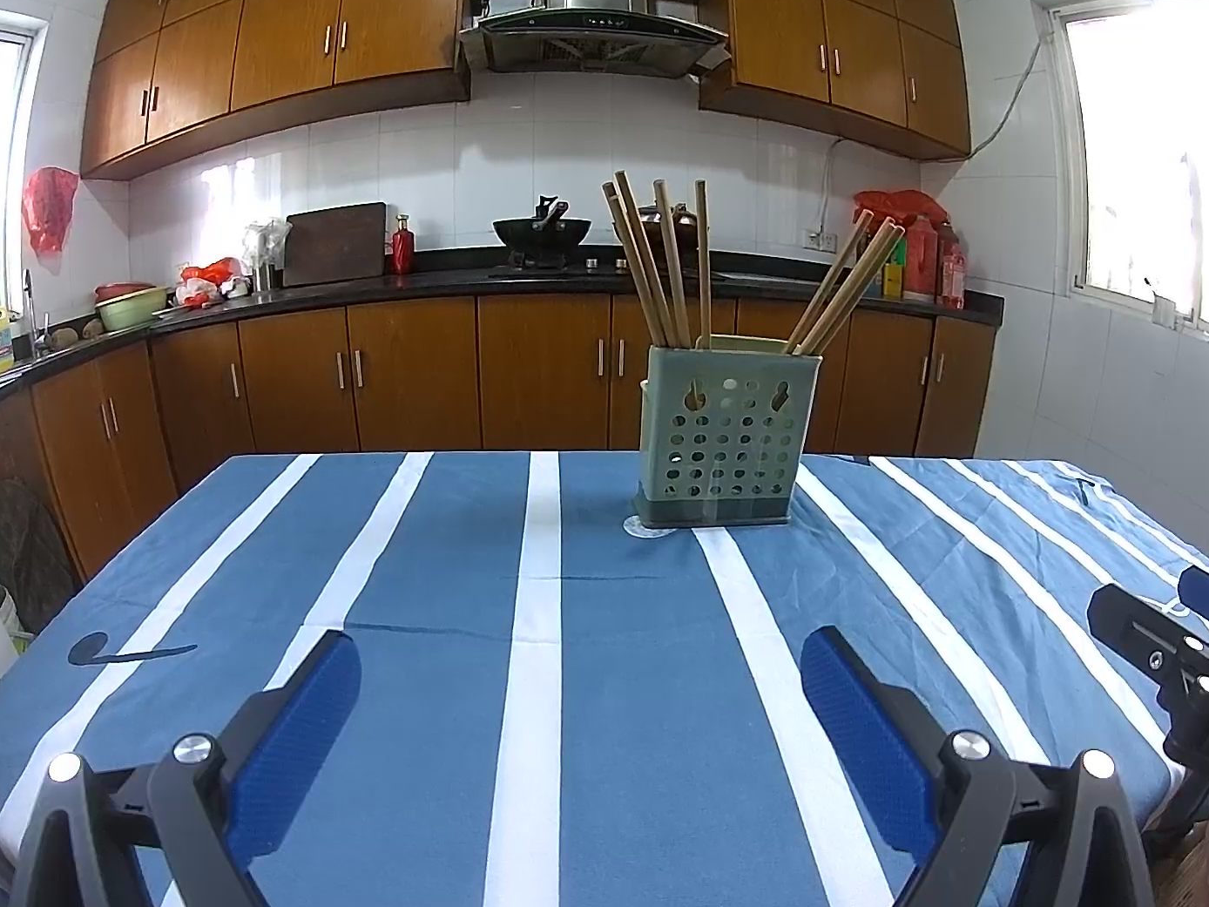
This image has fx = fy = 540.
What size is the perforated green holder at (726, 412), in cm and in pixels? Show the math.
Actual size ≈ 15.7 cm
Edges: (720, 525), (734, 336)
Apparent size = √((734 − 720)² + (525 − 336)²) = 190 px
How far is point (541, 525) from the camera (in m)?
0.42
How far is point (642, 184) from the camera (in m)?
1.84
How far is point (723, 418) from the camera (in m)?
0.39
